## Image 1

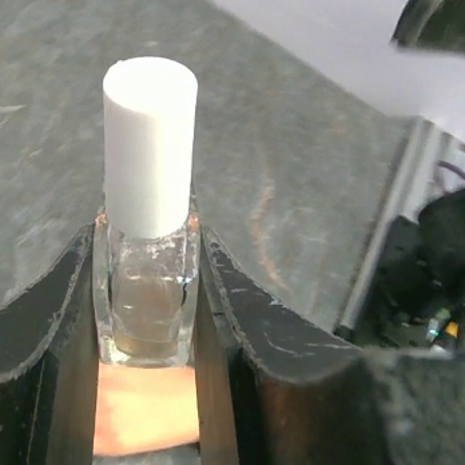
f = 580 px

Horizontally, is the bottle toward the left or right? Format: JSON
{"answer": "left"}
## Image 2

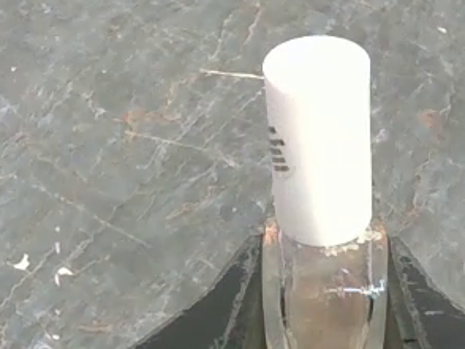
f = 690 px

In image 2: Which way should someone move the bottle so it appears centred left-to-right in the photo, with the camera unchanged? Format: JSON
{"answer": "left"}
